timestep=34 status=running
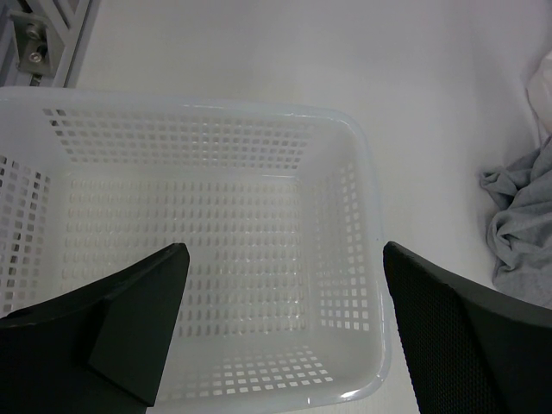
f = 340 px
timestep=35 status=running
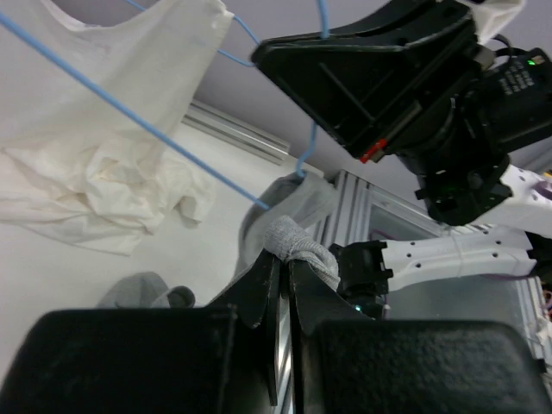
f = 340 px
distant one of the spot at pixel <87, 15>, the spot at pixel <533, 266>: spot at pixel <87, 15>
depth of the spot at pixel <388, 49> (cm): 18.1
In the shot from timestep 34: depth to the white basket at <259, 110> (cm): 31.9
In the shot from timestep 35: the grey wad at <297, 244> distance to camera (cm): 12.2
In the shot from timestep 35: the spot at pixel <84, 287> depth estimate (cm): 47.3
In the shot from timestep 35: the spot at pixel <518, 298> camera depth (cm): 77.7
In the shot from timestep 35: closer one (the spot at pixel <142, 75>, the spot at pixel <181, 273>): spot at pixel <142, 75>
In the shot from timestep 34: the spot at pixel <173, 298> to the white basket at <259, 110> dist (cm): 22.6
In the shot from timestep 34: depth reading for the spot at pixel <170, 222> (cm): 37.3
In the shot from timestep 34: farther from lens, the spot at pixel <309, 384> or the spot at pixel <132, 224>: spot at pixel <132, 224>
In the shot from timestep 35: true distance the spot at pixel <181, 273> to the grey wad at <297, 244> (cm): 45.3
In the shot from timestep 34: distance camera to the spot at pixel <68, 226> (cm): 35.0
